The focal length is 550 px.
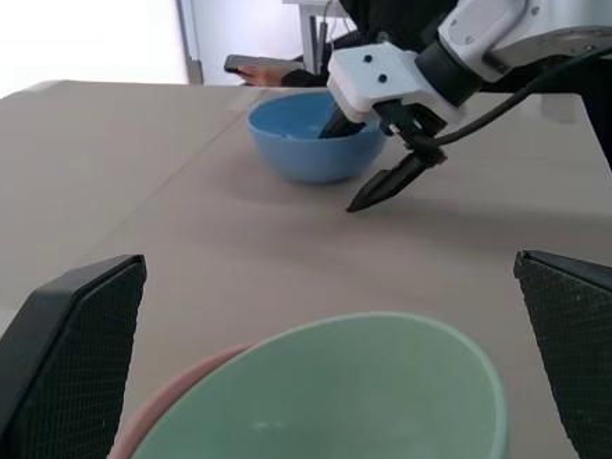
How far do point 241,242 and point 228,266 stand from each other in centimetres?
3.0

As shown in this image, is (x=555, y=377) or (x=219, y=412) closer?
(x=555, y=377)

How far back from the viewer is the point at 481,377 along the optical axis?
0.18 metres

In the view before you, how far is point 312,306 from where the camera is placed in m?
0.35

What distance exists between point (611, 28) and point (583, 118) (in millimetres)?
326

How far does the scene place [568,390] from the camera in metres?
0.09

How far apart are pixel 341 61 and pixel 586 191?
239 mm

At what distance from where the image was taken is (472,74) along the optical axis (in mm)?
367

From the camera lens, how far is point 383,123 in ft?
1.24

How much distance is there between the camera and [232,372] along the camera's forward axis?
224mm

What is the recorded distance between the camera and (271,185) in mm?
502

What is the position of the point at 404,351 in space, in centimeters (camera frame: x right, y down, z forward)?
(3.8, 4.7, 21.4)

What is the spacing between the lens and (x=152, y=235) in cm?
44.8

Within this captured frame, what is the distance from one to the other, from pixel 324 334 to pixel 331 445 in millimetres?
47

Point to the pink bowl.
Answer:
[130,436]

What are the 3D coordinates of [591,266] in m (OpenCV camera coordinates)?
(0.044, 0.006, 0.087)

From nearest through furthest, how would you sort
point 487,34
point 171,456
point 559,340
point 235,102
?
point 559,340 < point 171,456 < point 487,34 < point 235,102

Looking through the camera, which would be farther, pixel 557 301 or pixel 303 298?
pixel 303 298
